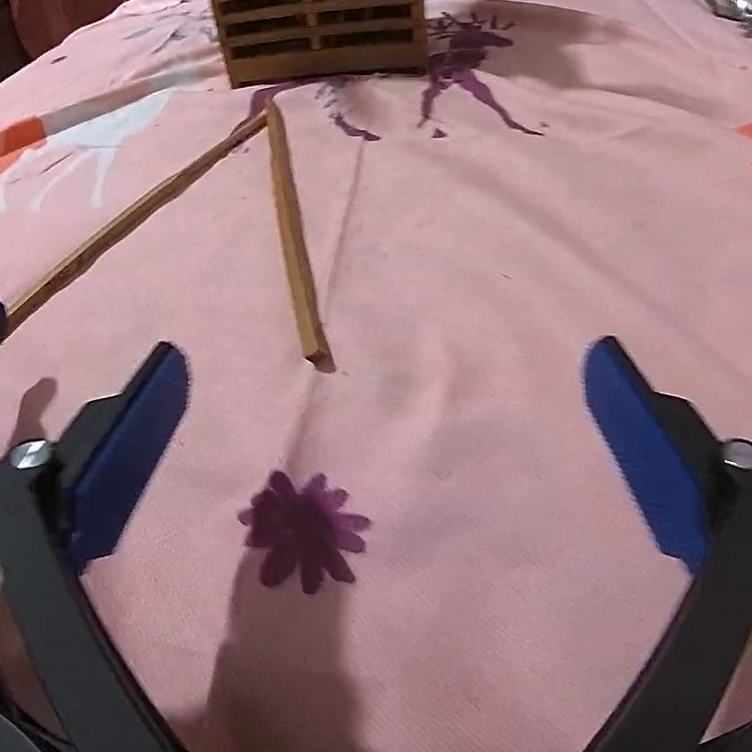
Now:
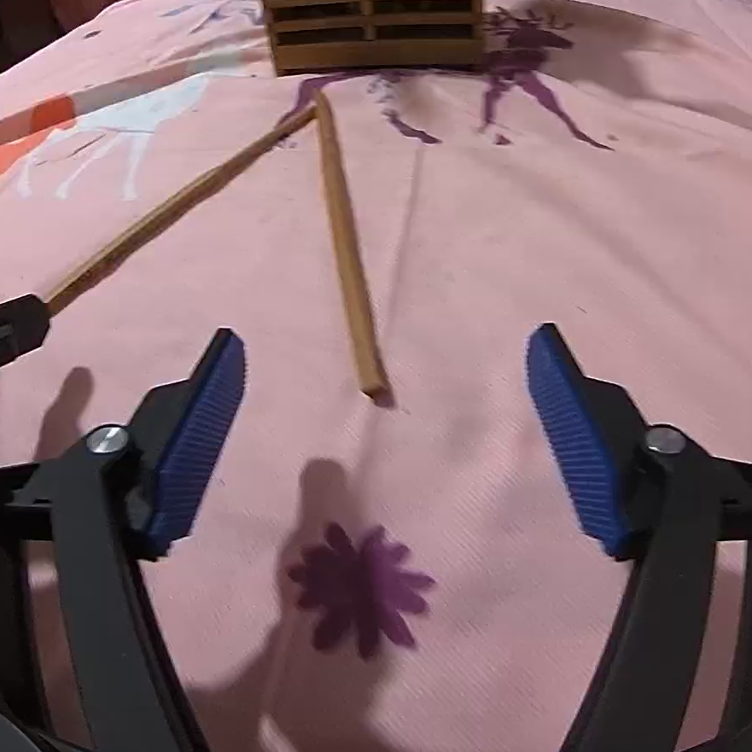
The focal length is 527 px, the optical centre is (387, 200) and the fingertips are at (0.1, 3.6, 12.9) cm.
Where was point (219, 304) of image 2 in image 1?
[177, 294]
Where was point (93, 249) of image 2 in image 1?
[65, 253]
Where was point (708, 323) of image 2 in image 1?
[632, 284]
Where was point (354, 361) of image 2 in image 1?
[297, 333]
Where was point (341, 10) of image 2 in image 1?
[288, 23]
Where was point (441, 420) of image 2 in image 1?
[376, 379]
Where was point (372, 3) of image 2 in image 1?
[317, 15]
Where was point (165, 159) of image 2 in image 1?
[130, 169]
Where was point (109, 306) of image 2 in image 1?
[80, 302]
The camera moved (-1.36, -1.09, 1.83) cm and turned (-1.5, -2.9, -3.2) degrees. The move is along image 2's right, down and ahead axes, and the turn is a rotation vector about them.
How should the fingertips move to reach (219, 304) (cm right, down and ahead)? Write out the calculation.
In image 1: (177, 294)
Lens distortion: noticeable, but triangulation still works here
With the camera's turn undone = (177, 294) rotated by (1.5, 2.9, 3.2) degrees = (204, 267)
Parallax in y = 267 - 304 = -37 px
Pixels from centre = 267 - 200 = 67 px
Depth = (focal length * move down - pixels from centre * move ahead) / parallax = (527 * (-1.09) - 67 * 1.83) / (-37) = (-574.43 - 122.61) / (-37) = -697.04 / (-37) = 18.8 cm
Right of the camera: about -6.3 cm
Down from the camera: about 3.9 cm
From the fingertips = (right, down, depth) - fingertips = (-6.3, 3.9, 18.8) - (0.1, 3.6, 12.9) = (-6.4, 0.3, 5.9) cm
Between the fingers? no
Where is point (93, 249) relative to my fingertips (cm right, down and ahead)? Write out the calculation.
In image 1: (65, 253)
Lens distortion: noticeable, but triangulation still works here
With the camera's turn undone = (65, 253) rotated by (1.5, 2.9, 3.2) degrees = (99, 221)
Parallax in y = 221 - 249 = -28 px
Pixels from centre = 221 - 200 = 21 px
Depth = (focal length * move down - pixels from centre * move ahead) / parallax = (527 * (-1.09) - 21 * 1.83) / (-28) = (-574.43 - 38.43) / (-28) = -612.86 / (-28) = 21.9 cm
Right of the camera: about -13.9 cm
Down from the camera: about 2.3 cm
From the fingertips = (right, down, depth) - fingertips = (-13.9, 2.3, 21.9) - (0.1, 3.6, 12.9) = (-14.0, -1.3, 9.0) cm
Between the fingers? no
